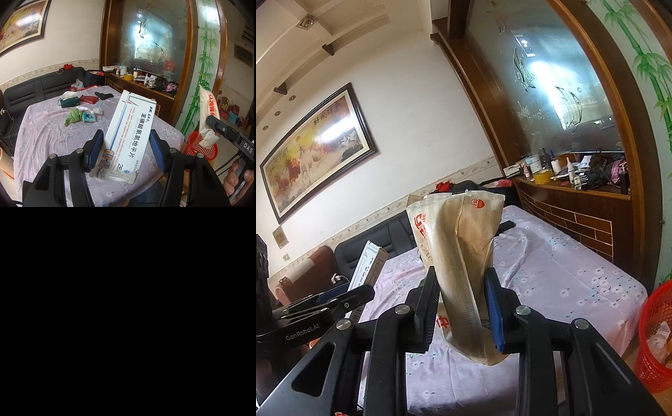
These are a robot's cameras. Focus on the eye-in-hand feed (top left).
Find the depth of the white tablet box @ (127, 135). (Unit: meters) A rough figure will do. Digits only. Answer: 0.11
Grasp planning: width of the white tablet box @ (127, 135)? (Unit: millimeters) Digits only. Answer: 50
